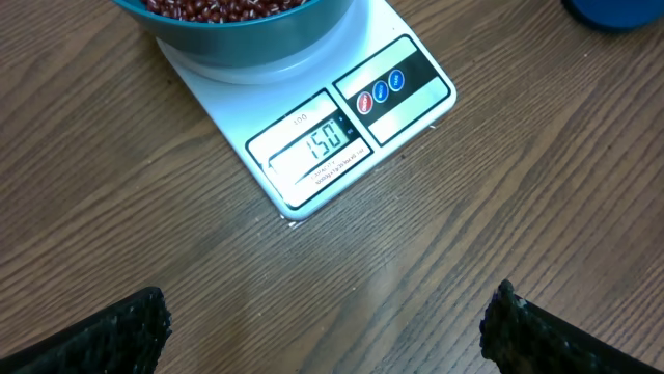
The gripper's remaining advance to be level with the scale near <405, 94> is 17 centimeters.
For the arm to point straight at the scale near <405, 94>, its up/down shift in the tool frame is 3 centimeters up.
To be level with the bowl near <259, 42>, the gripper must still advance 11 centimeters.
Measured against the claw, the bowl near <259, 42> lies left.
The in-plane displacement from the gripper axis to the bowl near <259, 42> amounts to 4 centimeters left and 6 centimeters up.
